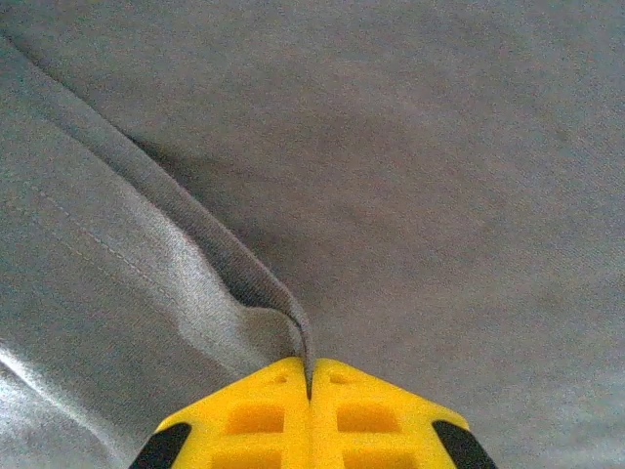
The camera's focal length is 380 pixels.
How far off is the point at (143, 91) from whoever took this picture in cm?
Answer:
around 10.1 centimetres
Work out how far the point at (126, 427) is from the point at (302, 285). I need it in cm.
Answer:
around 7.5 centimetres
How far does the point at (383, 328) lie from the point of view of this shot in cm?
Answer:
around 12.8 centimetres
